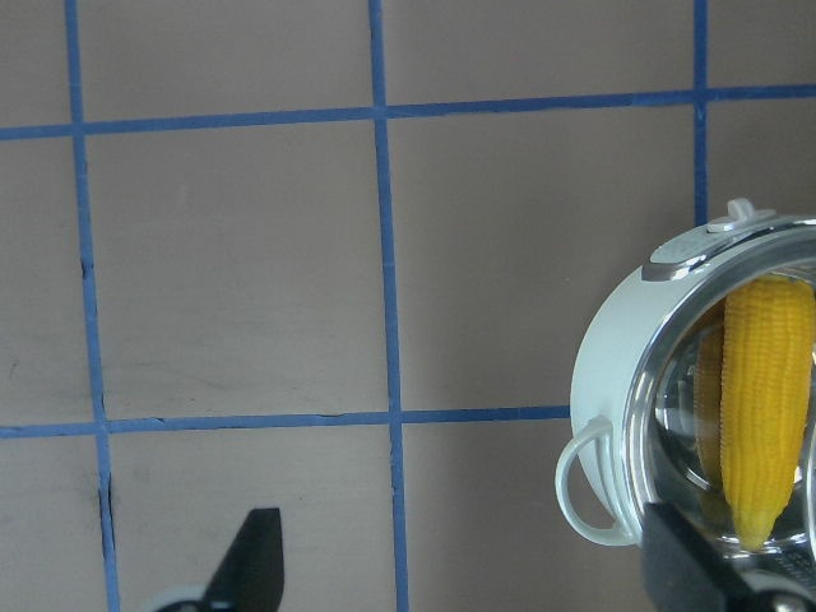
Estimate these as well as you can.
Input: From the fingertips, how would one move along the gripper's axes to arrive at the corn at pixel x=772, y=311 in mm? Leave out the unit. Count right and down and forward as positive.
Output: +208, -34, +203
